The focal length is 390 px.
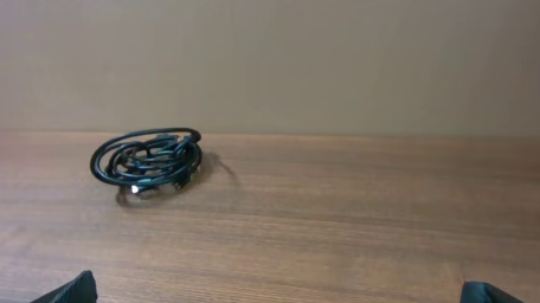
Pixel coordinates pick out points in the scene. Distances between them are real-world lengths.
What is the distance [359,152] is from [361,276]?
0.824 ft

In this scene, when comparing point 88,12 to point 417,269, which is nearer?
point 417,269

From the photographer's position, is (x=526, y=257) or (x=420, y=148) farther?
(x=420, y=148)

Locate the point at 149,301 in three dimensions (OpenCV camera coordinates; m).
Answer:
(-0.105, 0.131, 0.335)

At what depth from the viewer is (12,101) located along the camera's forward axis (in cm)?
74.0

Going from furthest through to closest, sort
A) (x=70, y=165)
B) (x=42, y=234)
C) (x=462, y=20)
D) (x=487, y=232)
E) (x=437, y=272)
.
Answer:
(x=70, y=165) → (x=462, y=20) → (x=42, y=234) → (x=487, y=232) → (x=437, y=272)

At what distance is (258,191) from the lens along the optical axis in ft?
1.595

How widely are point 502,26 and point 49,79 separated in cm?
73.9

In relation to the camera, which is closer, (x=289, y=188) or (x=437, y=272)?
(x=437, y=272)

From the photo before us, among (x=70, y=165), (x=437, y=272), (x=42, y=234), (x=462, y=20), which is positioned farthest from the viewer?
(x=70, y=165)

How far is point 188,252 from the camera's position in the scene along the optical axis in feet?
1.279

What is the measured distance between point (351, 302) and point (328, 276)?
0.114 feet

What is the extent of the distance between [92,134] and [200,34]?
0.922 ft

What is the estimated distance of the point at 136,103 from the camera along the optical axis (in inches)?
26.94

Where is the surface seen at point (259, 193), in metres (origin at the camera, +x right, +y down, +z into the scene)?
(-0.012, 0.053, 0.480)

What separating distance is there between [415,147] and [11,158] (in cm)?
64.8

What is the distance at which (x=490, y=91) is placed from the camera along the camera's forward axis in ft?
1.793

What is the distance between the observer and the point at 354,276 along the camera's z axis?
34.0 cm

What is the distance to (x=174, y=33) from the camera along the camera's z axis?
61.4 centimetres

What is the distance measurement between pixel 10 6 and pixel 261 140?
47.6 cm

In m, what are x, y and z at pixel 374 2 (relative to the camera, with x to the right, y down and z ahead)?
(0.146, -0.207, 0.532)

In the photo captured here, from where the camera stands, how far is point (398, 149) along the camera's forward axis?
557 mm

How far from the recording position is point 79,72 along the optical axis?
68.3 centimetres
